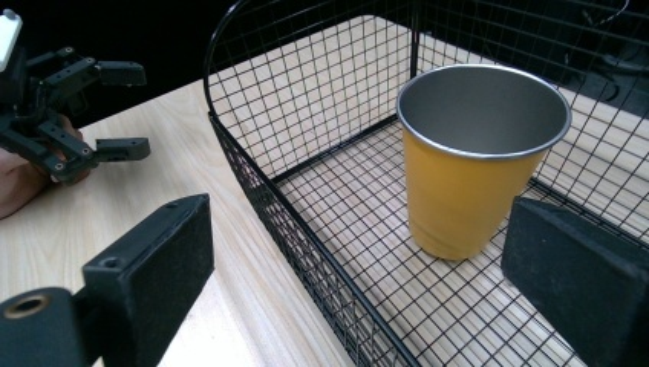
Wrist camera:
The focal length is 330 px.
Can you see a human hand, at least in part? Yes, at the left edge.
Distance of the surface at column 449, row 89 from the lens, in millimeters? 213mm
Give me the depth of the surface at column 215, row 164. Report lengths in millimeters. 359mm
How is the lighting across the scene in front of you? The wooden surface is brightly lit while the background is very dark.
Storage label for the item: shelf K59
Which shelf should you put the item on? Shelf K59.
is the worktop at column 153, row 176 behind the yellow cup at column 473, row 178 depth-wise yes
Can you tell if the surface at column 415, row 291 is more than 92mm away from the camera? yes
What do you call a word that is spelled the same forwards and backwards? It is called a palindrome.
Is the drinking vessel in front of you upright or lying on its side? Upright.
